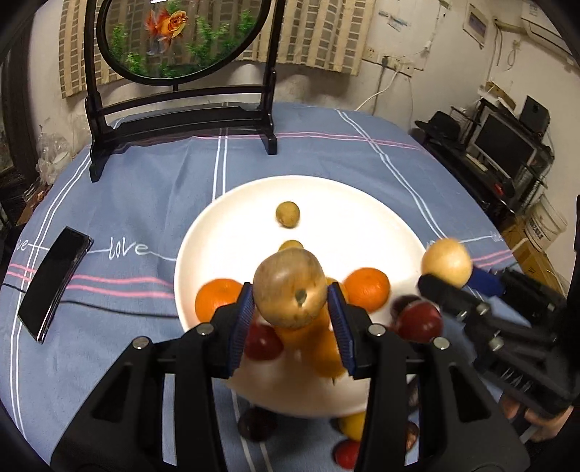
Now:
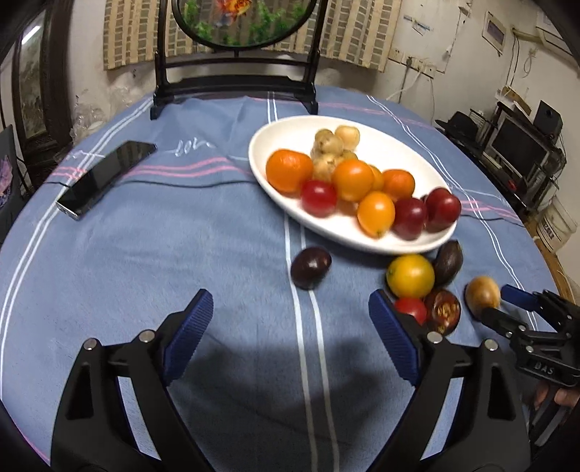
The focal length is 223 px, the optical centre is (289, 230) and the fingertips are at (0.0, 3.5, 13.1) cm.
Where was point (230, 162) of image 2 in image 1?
[160, 281]
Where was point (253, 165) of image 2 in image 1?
[179, 301]
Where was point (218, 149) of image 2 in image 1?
[147, 255]
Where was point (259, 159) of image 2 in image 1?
[186, 287]
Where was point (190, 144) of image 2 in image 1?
[120, 247]
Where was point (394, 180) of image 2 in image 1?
[363, 294]
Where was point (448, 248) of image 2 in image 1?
[414, 388]
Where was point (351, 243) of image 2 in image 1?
[295, 414]
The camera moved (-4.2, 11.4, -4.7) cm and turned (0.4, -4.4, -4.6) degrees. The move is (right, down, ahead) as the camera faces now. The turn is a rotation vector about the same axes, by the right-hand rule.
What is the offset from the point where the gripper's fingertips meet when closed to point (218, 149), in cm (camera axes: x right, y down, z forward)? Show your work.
In image 1: (147, 255)
Lens distortion: too large to triangulate
Estimated depth ~ 24.9 cm
Right of the camera ~ -8.7 cm
Down from the camera ~ -9.8 cm
From the fingertips = (right, down, depth) - fingertips = (-8.7, -9.8, 24.9) - (0.0, 3.5, 13.1) = (-8.7, -13.3, 11.8) cm
Between the fingers? no
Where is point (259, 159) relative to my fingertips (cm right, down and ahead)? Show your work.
In image 1: (186, 287)
Lens distortion: significant, but it mostly cancels in the depth
Corrected for the turn = (186, 287) rotated by (-0.4, 4.4, 4.6) degrees = (202, 279)
Disparity in y = 279 - 159 = 120 px
Pixels from centre = 279 - 230 = 49 px
Depth = (focal length * move down - pixels from centre * move ahead) / disparity = (223 * 11.4 - 49 * (-4.7)) / 120 = (2542.2 - (-230.3)) / 120 = 2772.5 / 120 = 23.1 cm
Right of the camera ~ -3.3 cm
Down from the camera ~ -7.6 cm
From the fingertips = (right, down, depth) - fingertips = (-3.3, -7.6, 23.1) - (0.0, 3.5, 13.1) = (-3.3, -11.1, 10.0) cm
Between the fingers? no
